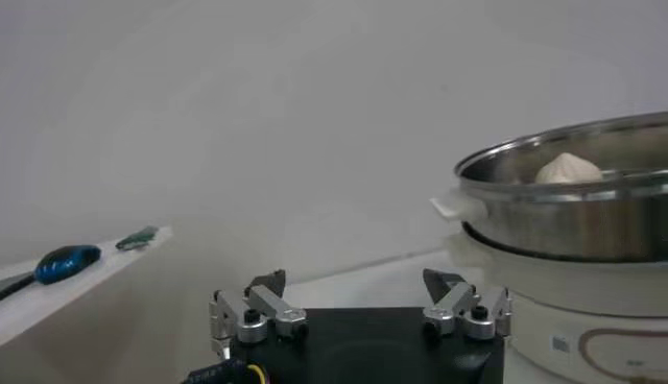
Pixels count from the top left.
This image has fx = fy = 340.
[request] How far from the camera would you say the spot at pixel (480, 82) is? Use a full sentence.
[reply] The distance from the camera to the spot at pixel (480, 82) is 660 mm.
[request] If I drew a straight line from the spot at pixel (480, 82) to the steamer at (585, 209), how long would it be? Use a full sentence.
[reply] In the real scene, the spot at pixel (480, 82) and the steamer at (585, 209) are separated by 449 mm, point to point.
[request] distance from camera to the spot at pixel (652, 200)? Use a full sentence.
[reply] In camera coordinates, the spot at pixel (652, 200) has a depth of 256 mm.
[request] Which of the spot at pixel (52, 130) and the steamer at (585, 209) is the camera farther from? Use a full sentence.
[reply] For the spot at pixel (52, 130) versus the steamer at (585, 209), the deeper object is the spot at pixel (52, 130).
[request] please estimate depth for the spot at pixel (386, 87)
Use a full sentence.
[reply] Measured from the camera, the spot at pixel (386, 87) is 661 mm away.
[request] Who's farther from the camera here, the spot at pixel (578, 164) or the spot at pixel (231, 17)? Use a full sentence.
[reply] Between the spot at pixel (578, 164) and the spot at pixel (231, 17), the one lying at greater depth is the spot at pixel (231, 17).
